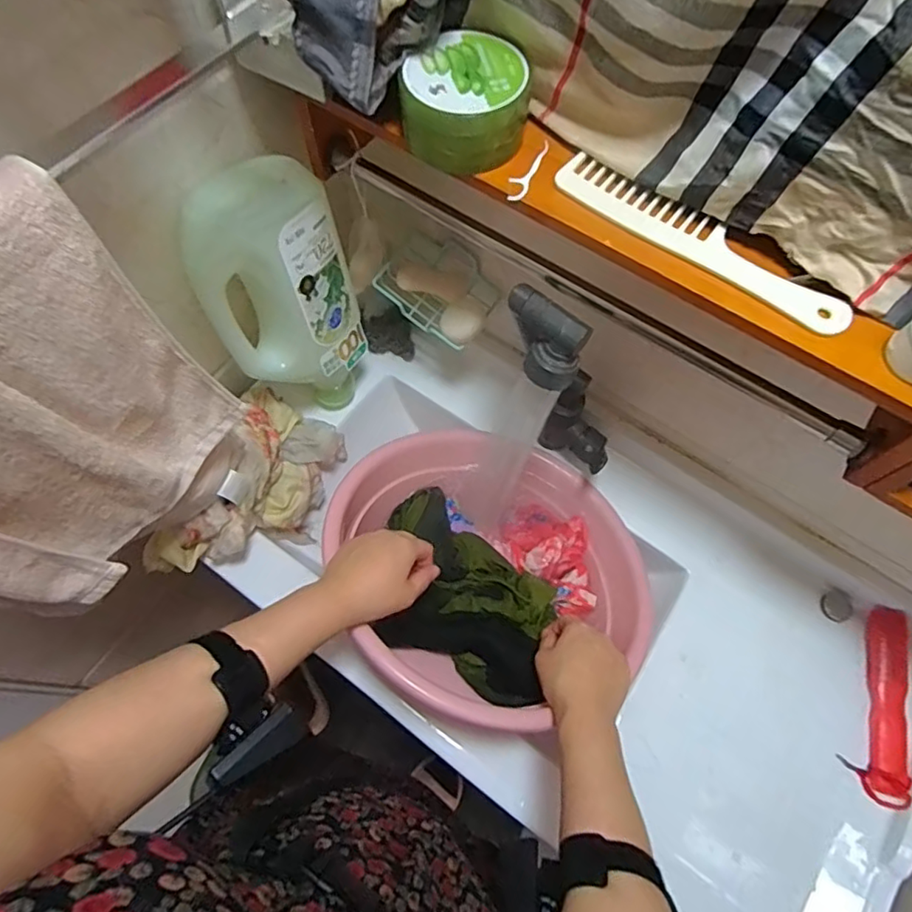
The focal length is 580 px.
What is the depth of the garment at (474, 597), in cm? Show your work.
Edges: (413, 493), (541, 703)
True span ≈ 29.3 cm
Apparent span = √((541 − 413)² + (703 − 493)²) = 246 px
Distance = focal length × true span / apparent span = 580 × 29.3 / 246 = 69.1 cm
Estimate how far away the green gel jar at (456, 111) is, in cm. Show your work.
Edges: (463, 29), (463, 177)
True span ≈ 11.6 cm
Apparent span = 177 − 29 = 148 px
Distance = focal length × true span / apparent span = 580 × 11.6 / 148 = 45.5 cm
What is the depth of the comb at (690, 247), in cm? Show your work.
Edges: (562, 166), (851, 324)
True span ≈ 24.6 cm
Apparent span = √((851 − 562)² + (324 − 166)²) = 329 px
Distance = focal length × true span / apparent span = 580 × 24.6 / 329 = 43.4 cm
